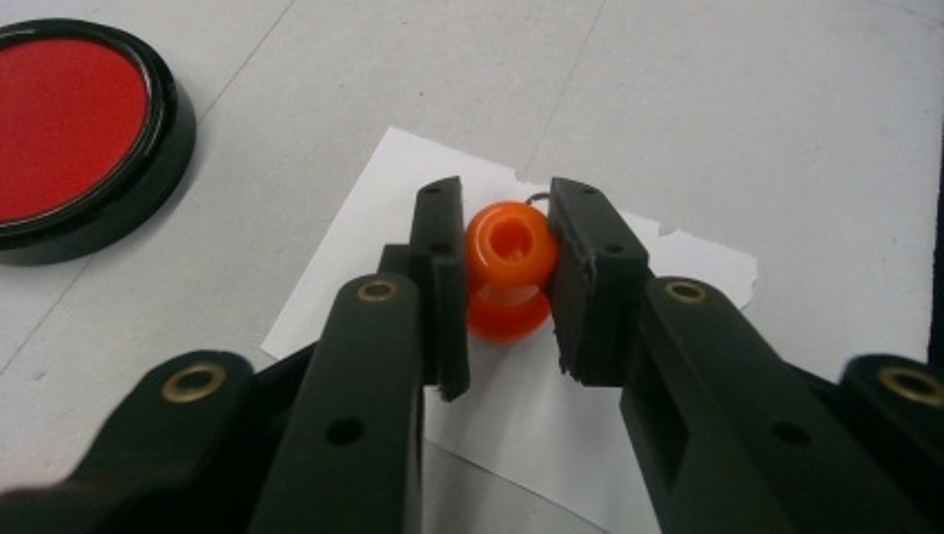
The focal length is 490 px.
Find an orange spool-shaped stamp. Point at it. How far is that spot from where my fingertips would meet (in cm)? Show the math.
Where the fingertips would meet: pixel (493, 246), depth: about 10.8 cm
Orange spool-shaped stamp: pixel (508, 239), depth: about 10.1 cm
Forward = object depth - fingertip depth = 10.1 - 10.8 = -0.7 cm
Right of the fingertips: about 0.3 cm
Down from the fingertips: about -0.1 cm
Total distance = sqrt(forward^2 + right^2 + down^2) = sqrt((-0.7)^2 + 0.3^2 + (-0.1)^2) = 0.8 cm
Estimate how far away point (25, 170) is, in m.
0.12
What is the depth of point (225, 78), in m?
0.14
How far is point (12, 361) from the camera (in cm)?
11.2
